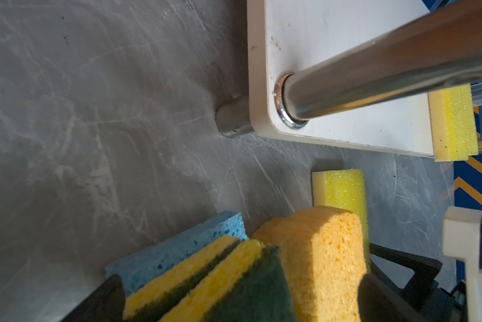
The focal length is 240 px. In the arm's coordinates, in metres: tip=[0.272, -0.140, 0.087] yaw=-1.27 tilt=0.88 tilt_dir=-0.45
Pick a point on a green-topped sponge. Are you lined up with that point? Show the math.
Green-topped sponge: at (242, 313)
Where the gripper would land if lowered vertically: (240, 291)
Offset right in the picture ~ -0.003 m
Offset up in the picture ~ -0.005 m
Picture right, in the arm's axes = (cos(yaw), sin(yaw)) = (cos(-1.27), sin(-1.27)) = (0.296, -0.955)
Picture up, in the arm's axes = (-sin(yaw), cos(yaw)) = (0.955, 0.296)
Move = offset right * picture right + offset up * picture up = -0.003 * (0.296, -0.955) + (-0.005) * (0.955, 0.296) = (-0.006, 0.001) m
Goal = tip + move = (0.272, -0.140) + (-0.006, 0.001) = (0.266, -0.139) m
Distance to move = sqrt((-0.006)**2 + 0.001**2) = 0.006 m
Lined up (within 0.02 m)? 0.006 < 0.02, so yes
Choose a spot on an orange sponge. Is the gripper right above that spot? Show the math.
Orange sponge: at (324, 268)
Where the gripper would land if lowered vertically: (240, 291)
Offset right in the picture ~ 0.072 m
Offset up in the picture ~ -0.008 m (measured parallel to the ground, though from here the point appears above the landing spot)
Picture right, in the arm's axes = (cos(yaw), sin(yaw)) = (cos(-1.27), sin(-1.27)) = (0.296, -0.955)
Picture up, in the arm's axes = (-sin(yaw), cos(yaw)) = (0.955, 0.296)
Move = offset right * picture right + offset up * picture up = 0.072 * (0.296, -0.955) + (-0.008) * (0.955, 0.296) = (0.014, -0.071) m
Goal = tip + move = (0.272, -0.140) + (0.014, -0.071) = (0.286, -0.211) m
Distance to move = sqrt(0.014**2 + (-0.071)**2) = 0.072 m
Lined up (within 0.02 m)? 0.072 >= 0.02, so no
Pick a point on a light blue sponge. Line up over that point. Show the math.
Light blue sponge: at (174, 250)
Where the gripper would land if lowered vertically: (240, 291)
Offset right in the picture ~ -0.005 m
Offset up in the picture ~ 0.007 m
Picture right, in the arm's axes = (cos(yaw), sin(yaw)) = (cos(-1.27), sin(-1.27)) = (0.296, -0.955)
Picture up, in the arm's axes = (-sin(yaw), cos(yaw)) = (0.955, 0.296)
Move = offset right * picture right + offset up * picture up = -0.005 * (0.296, -0.955) + 0.007 * (0.955, 0.296) = (0.005, 0.007) m
Goal = tip + move = (0.272, -0.140) + (0.005, 0.007) = (0.277, -0.133) m
Distance to move = sqrt(0.005**2 + 0.007**2) = 0.009 m
Already lined up (within 0.02 m)? 0.009 < 0.02, so yes
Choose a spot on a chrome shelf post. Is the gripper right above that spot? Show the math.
Chrome shelf post: at (430, 62)
Where the gripper would land if lowered vertically: (240, 291)
Offset right in the picture ~ 0.036 m
Offset up in the picture ~ 0.077 m
Picture right, in the arm's axes = (cos(yaw), sin(yaw)) = (cos(-1.27), sin(-1.27)) = (0.296, -0.955)
Picture up, in the arm's axes = (-sin(yaw), cos(yaw)) = (0.955, 0.296)
Move = offset right * picture right + offset up * picture up = 0.036 * (0.296, -0.955) + 0.077 * (0.955, 0.296) = (0.084, -0.012) m
Goal = tip + move = (0.272, -0.140) + (0.084, -0.012) = (0.356, -0.152) m
Distance to move = sqrt(0.084**2 + (-0.012)**2) = 0.085 m
Lined up (within 0.02 m)? 0.085 >= 0.02, so no
